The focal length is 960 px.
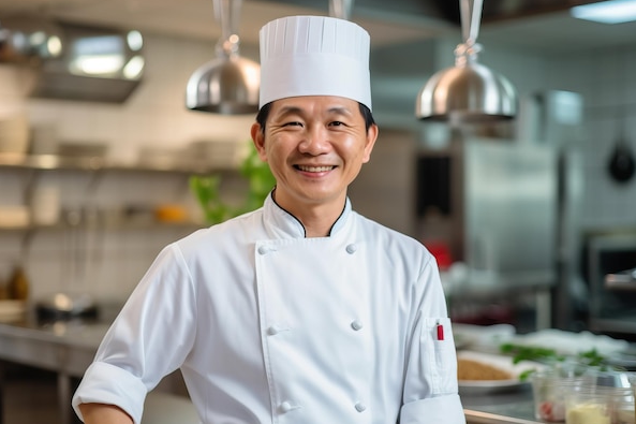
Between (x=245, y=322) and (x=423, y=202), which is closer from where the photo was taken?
(x=245, y=322)

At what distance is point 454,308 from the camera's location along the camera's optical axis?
20.0ft

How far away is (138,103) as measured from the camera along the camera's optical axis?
6.51 meters

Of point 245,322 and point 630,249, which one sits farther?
point 630,249

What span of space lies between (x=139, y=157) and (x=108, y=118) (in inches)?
12.8

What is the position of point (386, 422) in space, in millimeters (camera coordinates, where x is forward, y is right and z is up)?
(1908, 137, -419)

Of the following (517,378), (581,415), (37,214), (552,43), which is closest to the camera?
(581,415)

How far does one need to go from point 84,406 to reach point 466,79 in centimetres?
171

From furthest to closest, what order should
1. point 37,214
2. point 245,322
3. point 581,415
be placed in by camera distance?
point 37,214 → point 581,415 → point 245,322

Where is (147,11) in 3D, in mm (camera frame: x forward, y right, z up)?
(5673, -1009, 1186)

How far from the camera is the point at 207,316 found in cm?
191

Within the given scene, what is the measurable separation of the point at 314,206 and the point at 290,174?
0.10 meters

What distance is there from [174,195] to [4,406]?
245 cm

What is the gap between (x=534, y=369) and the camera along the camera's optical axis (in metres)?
2.74

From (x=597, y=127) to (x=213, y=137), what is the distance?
3139 mm

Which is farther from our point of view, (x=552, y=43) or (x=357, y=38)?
(x=552, y=43)

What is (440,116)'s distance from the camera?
10.4 feet

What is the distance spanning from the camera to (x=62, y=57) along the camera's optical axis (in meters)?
5.68

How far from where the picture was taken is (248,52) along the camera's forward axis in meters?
7.07

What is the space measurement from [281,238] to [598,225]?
6230mm

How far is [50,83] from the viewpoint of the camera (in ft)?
18.8

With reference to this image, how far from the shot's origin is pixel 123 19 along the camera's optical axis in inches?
233

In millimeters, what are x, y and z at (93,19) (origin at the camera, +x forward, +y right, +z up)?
(5879, -1374, 1177)
